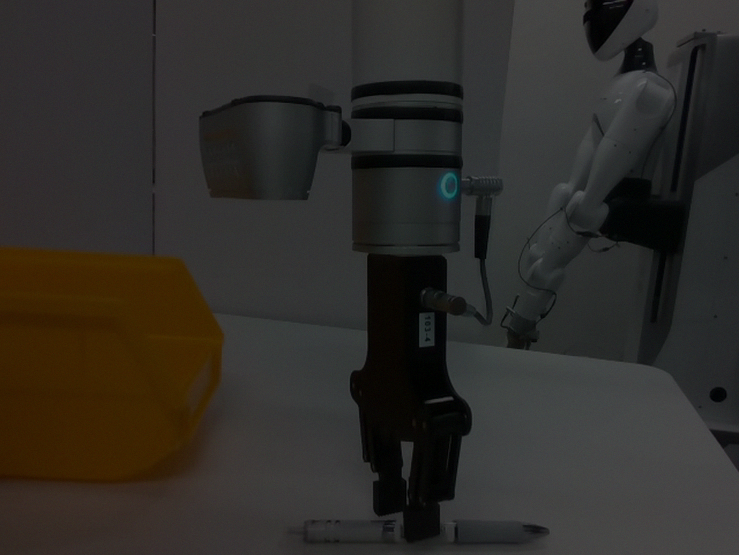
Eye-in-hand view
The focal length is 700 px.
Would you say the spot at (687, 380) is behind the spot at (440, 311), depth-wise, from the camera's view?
yes
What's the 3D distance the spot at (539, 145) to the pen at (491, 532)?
~219.6 centimeters
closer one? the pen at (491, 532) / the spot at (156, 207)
the pen at (491, 532)
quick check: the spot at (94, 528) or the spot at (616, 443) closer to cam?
the spot at (94, 528)
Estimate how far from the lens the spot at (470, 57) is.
~76.7 centimeters
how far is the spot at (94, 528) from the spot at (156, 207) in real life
~51.8 centimeters
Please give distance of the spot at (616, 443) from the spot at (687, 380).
~159.7 centimeters
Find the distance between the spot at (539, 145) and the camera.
~243.9 centimeters
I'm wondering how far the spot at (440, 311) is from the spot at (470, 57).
~49.0 centimeters
